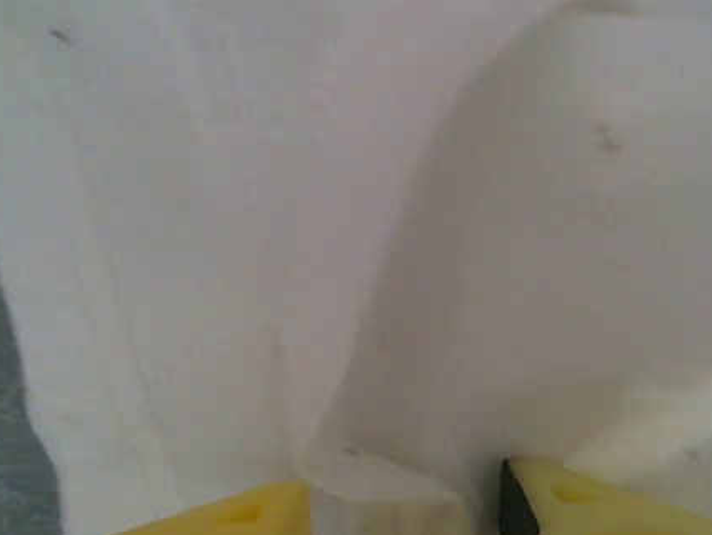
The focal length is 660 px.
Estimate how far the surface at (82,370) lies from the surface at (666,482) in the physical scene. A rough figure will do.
The distance is about 10 centimetres.
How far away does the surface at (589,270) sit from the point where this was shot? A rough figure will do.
Roughly 9 centimetres from the viewpoint.
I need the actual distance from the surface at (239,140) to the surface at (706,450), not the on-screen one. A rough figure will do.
8 centimetres or so.
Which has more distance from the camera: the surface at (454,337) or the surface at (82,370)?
The more distant is the surface at (82,370).
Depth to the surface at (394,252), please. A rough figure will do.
Approximately 10 centimetres.
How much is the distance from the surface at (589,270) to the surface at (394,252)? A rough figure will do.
Roughly 3 centimetres in a straight line.
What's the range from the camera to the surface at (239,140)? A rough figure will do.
10 centimetres, roughly.
